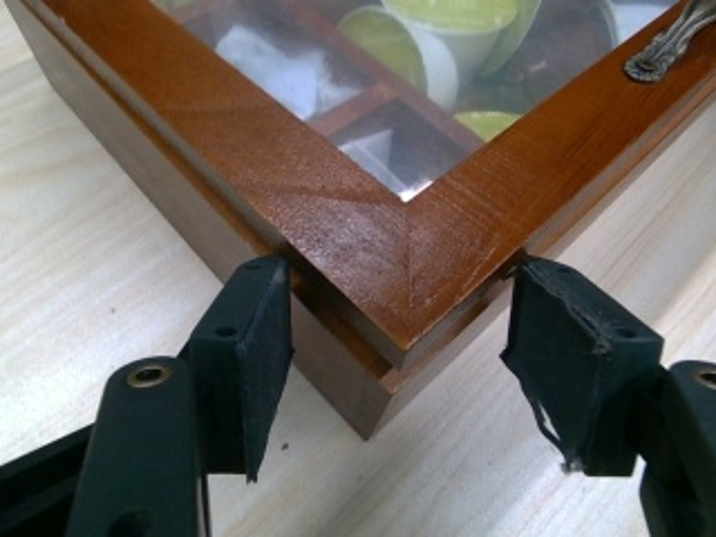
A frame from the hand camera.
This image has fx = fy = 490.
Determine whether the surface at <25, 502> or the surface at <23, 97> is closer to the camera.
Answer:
surface at <25, 502>
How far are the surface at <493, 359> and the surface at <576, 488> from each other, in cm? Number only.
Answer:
4.3
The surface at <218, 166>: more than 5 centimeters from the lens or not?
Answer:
Yes.
